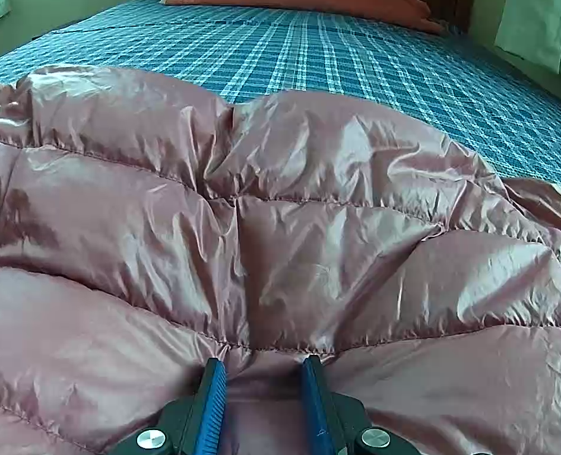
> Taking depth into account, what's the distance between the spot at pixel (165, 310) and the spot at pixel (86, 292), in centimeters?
Roughly 2.8 cm in a straight line.
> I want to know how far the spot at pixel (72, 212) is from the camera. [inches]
Roughly 4.8 in.
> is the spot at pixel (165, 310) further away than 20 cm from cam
no
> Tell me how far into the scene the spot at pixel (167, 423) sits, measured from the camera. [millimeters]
Its depth is about 72 mm.
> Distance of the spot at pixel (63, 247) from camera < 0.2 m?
yes
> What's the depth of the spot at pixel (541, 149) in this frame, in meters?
The spot at pixel (541, 149) sits about 0.373 m away.
